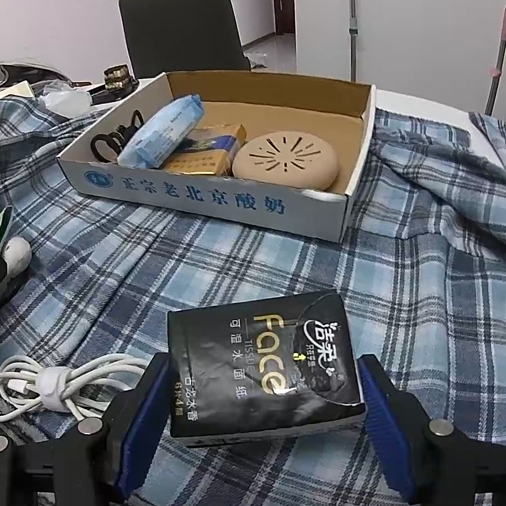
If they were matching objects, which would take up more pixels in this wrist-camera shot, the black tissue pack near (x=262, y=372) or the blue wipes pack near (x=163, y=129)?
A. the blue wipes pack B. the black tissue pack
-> B.
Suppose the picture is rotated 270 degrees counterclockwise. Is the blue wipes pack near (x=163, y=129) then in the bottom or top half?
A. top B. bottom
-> A.
